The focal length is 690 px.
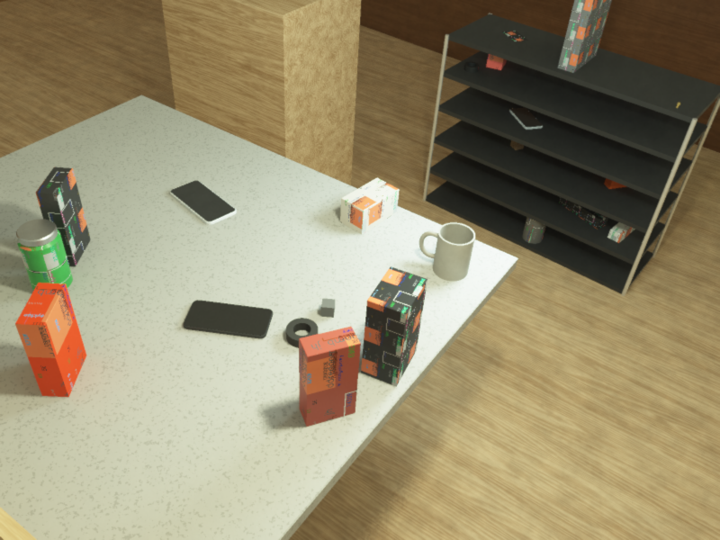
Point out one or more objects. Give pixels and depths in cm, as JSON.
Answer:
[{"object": "mug", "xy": [448, 254], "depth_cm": 134.7}, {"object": "jar", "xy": [43, 253], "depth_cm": 122.6}, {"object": "box", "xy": [369, 205], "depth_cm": 146.2}]

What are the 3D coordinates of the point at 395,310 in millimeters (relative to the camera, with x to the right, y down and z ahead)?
(55, 63, 1064)

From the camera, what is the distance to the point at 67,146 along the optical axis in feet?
5.564

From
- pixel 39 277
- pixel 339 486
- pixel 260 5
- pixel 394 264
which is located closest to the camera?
pixel 39 277

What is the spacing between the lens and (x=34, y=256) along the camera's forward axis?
1.226 metres

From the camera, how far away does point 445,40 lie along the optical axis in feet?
7.711

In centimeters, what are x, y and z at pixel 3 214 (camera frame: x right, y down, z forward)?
(-76.2, -11.8, 147.3)

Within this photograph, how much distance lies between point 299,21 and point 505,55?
2.218 feet

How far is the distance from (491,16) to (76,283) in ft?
5.985

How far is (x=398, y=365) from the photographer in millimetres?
1136

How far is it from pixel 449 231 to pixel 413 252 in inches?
3.89

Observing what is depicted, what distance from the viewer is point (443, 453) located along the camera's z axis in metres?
1.866

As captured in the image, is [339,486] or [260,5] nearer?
[339,486]

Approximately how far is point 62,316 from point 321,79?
148.9cm

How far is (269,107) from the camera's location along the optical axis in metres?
2.265

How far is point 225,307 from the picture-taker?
1.283 meters

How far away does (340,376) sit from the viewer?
1.048 meters

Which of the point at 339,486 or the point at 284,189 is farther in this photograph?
the point at 339,486
